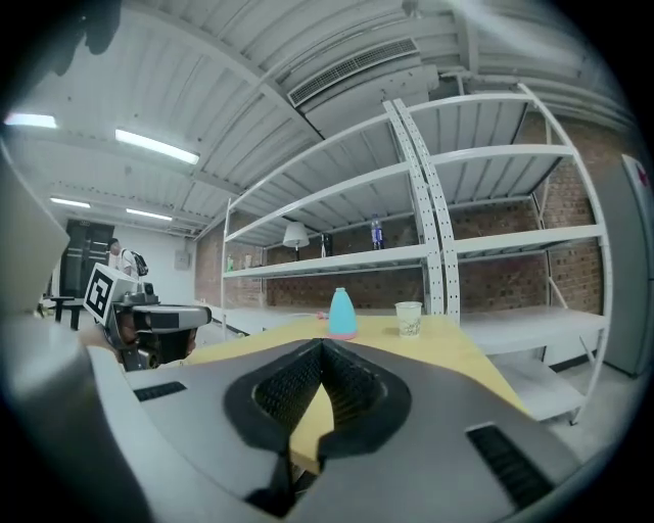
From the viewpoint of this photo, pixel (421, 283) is 1.10 meters away.
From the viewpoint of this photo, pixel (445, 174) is 0.64 meters away.
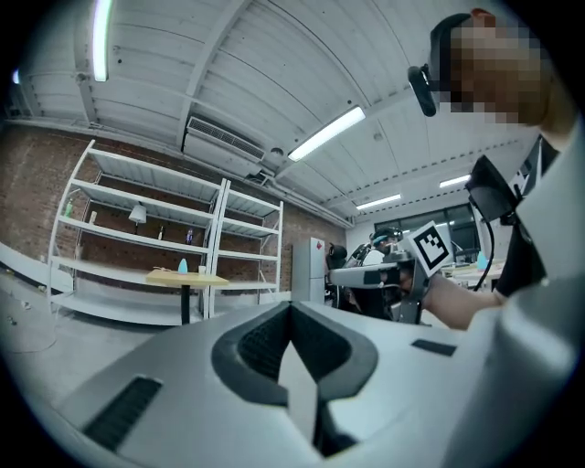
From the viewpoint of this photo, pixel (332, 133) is 1.50 meters away.
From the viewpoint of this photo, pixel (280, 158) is 2.50 meters away.
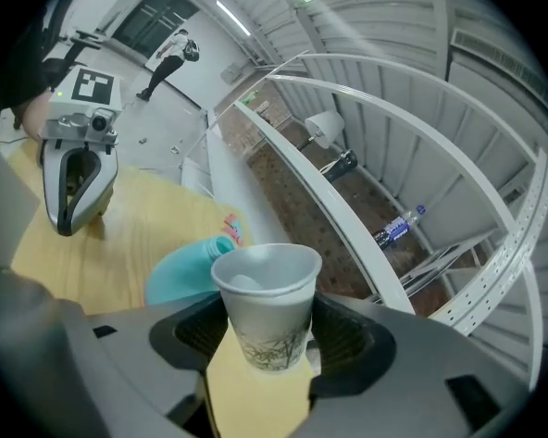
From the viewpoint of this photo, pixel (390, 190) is 0.77 meters away.
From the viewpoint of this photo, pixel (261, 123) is 0.72 meters away.
